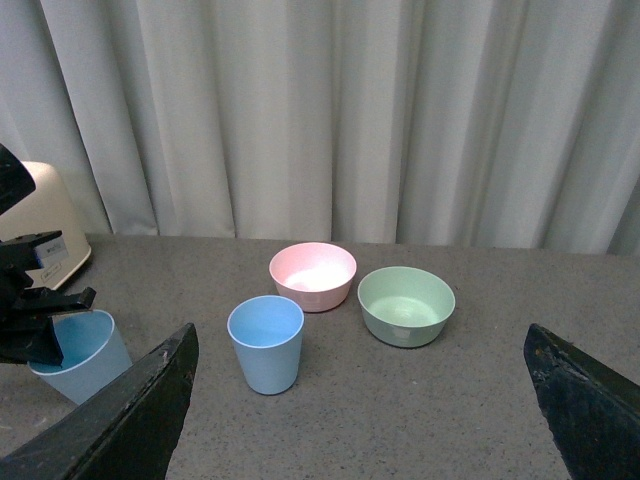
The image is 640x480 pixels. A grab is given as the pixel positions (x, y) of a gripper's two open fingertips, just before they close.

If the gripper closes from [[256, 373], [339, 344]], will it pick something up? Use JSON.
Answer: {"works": false, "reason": "finger_hits_object"}

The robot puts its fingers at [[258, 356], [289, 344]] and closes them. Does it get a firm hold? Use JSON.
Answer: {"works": false, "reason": "too_narrow"}

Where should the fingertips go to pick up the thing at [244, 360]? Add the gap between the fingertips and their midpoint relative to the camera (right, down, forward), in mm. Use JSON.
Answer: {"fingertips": [[224, 346], [310, 335]], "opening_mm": 90, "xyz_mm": [-55, 101, 417]}

